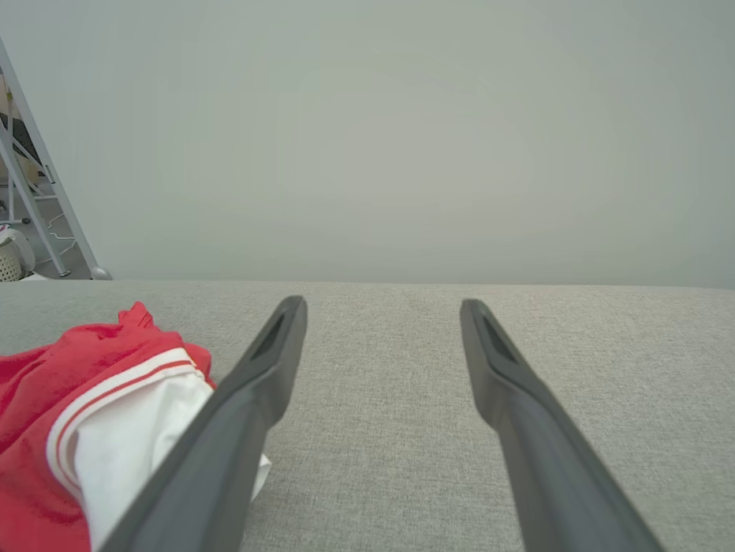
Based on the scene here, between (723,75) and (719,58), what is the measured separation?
0.77 inches

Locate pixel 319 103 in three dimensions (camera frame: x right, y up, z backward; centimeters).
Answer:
(-6.3, 22.7, -50.7)

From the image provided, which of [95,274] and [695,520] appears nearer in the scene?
[695,520]

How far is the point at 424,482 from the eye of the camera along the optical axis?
0.20 m

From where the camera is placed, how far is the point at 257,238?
62.6 centimetres

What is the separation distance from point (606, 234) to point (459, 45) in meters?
0.32

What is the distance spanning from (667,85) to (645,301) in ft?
0.88

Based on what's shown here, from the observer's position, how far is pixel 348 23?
45.5 centimetres

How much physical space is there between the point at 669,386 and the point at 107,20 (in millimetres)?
733

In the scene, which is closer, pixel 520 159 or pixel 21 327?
pixel 21 327

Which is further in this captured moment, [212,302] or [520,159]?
[520,159]

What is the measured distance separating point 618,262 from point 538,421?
0.58 metres

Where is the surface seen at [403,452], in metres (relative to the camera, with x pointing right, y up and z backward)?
(0.020, -0.100, -0.219)

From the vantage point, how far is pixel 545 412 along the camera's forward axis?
2.83 inches

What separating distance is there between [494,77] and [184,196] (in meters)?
0.48

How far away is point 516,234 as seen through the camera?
547 mm

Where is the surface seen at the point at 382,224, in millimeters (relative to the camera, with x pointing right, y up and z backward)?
(22, 76, -575)

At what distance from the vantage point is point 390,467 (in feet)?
0.69

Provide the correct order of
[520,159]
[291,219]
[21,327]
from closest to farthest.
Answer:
[21,327]
[520,159]
[291,219]

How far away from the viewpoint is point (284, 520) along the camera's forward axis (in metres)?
0.19

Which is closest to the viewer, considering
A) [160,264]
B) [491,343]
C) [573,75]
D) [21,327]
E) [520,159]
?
[491,343]

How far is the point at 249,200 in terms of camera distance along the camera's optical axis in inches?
23.38

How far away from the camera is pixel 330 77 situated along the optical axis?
0.49 meters
